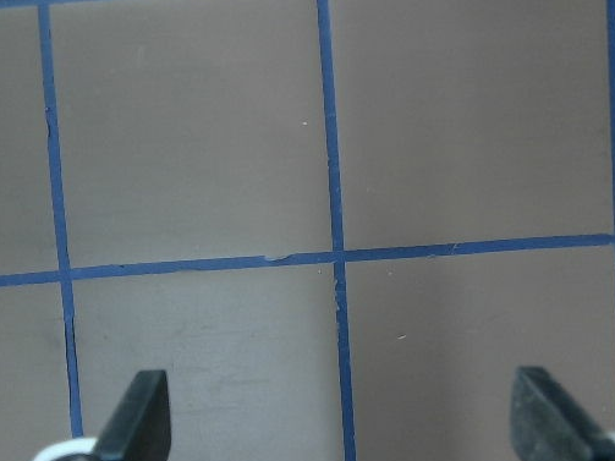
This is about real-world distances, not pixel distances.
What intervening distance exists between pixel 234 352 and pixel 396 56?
287 mm

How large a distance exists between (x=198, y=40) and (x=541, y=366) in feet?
1.319

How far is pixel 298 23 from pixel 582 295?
0.332 meters

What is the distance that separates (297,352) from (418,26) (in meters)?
0.294

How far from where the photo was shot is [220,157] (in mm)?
487

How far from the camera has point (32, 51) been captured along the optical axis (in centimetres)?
48.5

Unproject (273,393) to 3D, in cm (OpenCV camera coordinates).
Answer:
(-3.0, 14.1, 49.3)

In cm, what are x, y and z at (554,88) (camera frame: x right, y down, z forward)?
(20.7, -11.9, 48.4)

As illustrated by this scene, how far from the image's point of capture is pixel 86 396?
1.622ft

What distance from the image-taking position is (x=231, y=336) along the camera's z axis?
0.492 meters

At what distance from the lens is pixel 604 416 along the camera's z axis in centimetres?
49.1

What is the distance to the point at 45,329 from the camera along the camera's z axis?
49.3 cm

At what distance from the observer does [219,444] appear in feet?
1.624

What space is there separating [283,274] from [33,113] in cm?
25.4

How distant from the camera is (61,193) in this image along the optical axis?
48.9 cm

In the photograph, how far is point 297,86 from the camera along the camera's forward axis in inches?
19.09

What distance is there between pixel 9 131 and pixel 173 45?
159mm

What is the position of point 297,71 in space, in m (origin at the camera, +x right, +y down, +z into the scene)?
(-0.008, -0.134, 0.484)
